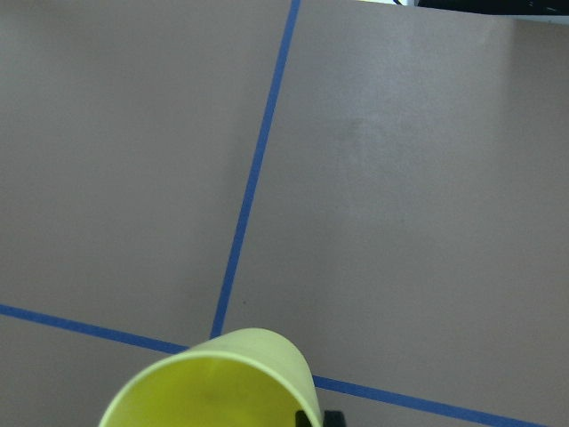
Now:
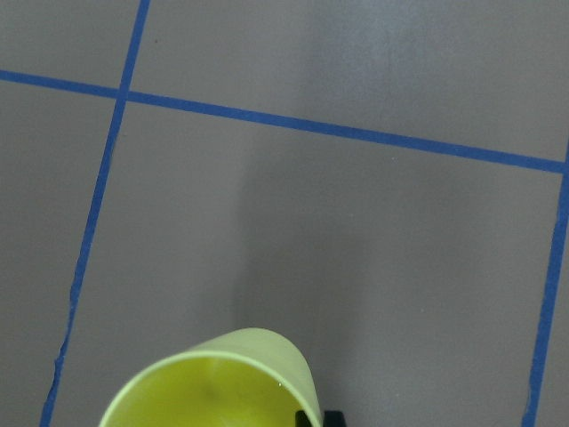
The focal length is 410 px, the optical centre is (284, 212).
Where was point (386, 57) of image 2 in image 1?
[481, 336]
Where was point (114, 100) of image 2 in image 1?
hidden
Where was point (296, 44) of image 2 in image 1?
[392, 318]
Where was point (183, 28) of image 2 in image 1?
[280, 296]
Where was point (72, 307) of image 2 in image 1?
out of view
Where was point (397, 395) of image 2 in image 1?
out of view
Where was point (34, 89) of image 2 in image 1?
[128, 352]
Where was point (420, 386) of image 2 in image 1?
out of view
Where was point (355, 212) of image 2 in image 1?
out of view
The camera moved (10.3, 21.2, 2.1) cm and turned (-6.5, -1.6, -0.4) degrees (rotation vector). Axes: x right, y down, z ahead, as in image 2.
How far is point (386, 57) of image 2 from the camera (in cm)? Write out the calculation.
Match in image 1: (481, 336)
Lens distortion: small
With the camera's turn undone = (481, 336) rotated by (6.5, 1.6, 0.4) degrees = (489, 289)
Disparity in y = 289 - 57 = 232 px
Pixels from centre = 289 - 212 = 77 px
Depth = (focal length * move down - pixels from centre * move ahead) / disparity = (410 * 21.2 - 77 * 2.1) / 232 = (8692 - 161.7) / 232 = 8530.3 / 232 = 36.8 cm
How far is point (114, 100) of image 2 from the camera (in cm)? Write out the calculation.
Match in image 1: hidden, so can't triangulate
Estimated depth: about 39.2 cm
